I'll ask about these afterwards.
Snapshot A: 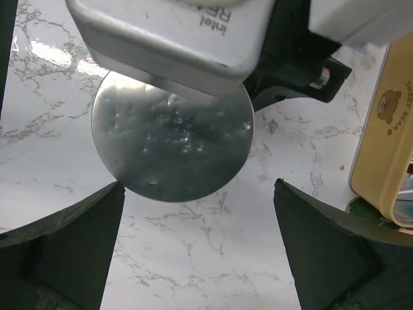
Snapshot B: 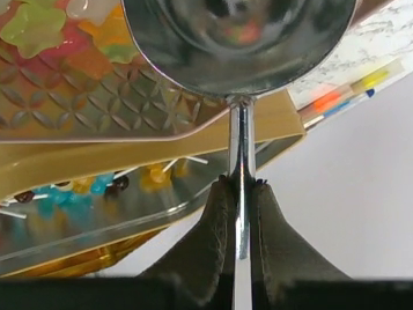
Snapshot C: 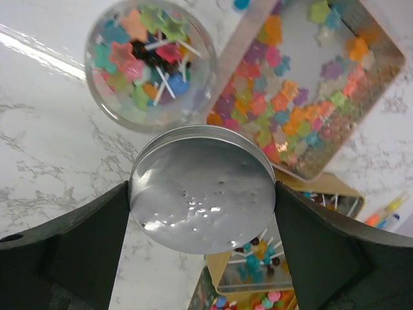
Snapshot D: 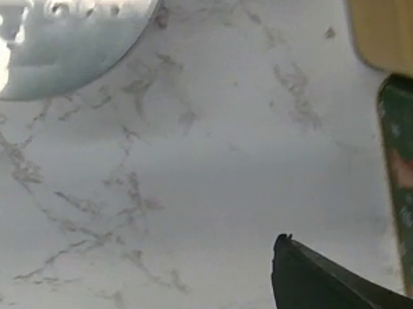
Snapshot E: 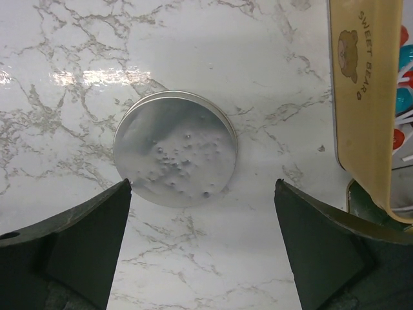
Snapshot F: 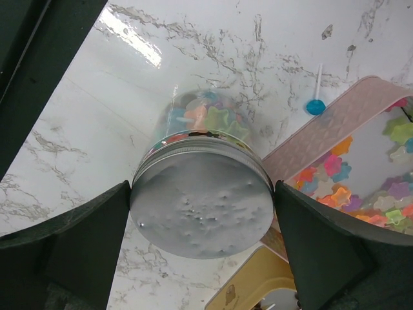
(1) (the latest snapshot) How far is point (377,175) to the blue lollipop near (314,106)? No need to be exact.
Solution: ~115 millimeters
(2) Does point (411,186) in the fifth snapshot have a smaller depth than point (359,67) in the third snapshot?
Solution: Yes
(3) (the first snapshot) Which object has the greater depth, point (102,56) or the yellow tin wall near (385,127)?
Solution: The yellow tin wall near (385,127)
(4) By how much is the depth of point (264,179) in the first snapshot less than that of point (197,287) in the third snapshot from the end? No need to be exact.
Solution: 41 millimeters
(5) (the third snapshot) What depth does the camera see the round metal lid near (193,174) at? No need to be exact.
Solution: ~137 millimeters
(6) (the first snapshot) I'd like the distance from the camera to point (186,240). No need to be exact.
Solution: ~273 millimeters
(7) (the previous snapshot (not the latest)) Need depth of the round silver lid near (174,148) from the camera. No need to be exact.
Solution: ~173 millimeters
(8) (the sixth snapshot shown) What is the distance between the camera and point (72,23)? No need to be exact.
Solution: ~196 millimeters
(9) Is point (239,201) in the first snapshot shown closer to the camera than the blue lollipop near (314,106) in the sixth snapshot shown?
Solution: No
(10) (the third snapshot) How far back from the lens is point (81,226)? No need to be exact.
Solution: ~87 millimeters
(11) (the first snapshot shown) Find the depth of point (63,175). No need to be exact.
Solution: ~245 millimeters
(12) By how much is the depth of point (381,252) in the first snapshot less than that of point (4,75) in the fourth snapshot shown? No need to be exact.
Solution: 83 millimeters
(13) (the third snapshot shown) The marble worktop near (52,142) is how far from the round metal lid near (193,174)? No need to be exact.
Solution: ~191 millimeters
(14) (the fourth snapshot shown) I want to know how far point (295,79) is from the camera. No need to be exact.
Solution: ~274 millimeters
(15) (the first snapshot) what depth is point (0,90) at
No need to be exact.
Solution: ~220 millimeters
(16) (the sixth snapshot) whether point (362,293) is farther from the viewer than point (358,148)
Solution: No
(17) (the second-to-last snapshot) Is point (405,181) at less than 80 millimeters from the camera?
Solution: No
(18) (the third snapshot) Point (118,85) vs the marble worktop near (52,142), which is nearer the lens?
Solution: Point (118,85)
